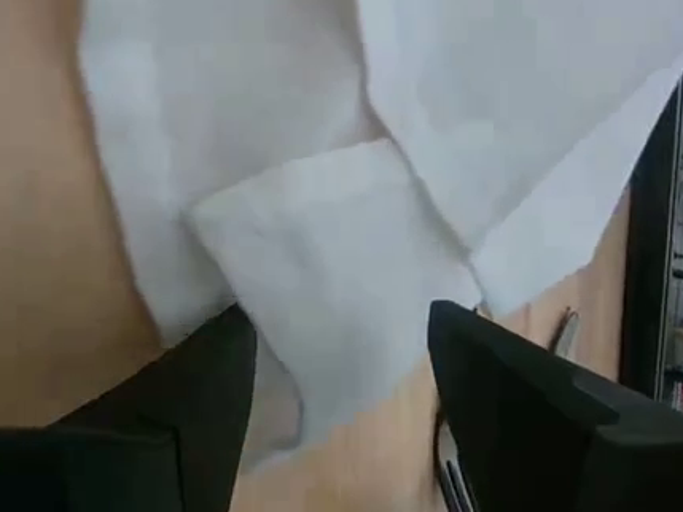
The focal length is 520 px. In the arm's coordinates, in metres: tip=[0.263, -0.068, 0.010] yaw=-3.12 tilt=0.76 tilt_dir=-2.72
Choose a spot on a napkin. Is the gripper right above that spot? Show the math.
Napkin: at (336, 274)
Where the gripper would land: (282, 302)
Gap right in the picture ≈ 0.018 m
Gap up in the picture ≈ 0.005 m
Picture right, in the arm's axes = (cos(yaw), sin(yaw)) = (cos(-3.12), sin(-3.12)) = (-1.000, -0.022)
Picture up, in the arm's axes = (-sin(yaw), cos(yaw)) = (0.022, -1.000)
Move = gap right × picture right + gap up × picture up = 0.018 × (-1.000, -0.022) + 0.005 × (0.022, -1.000) = (-0.018, -0.005) m
Target = tip + move = (0.263, -0.068) + (-0.018, -0.005) = (0.245, -0.073) m
Length of the move = √((-0.018)² + (-0.005)²) = 0.019 m
Lined up (within 0.02 m)? 0.019 < 0.02, so yes
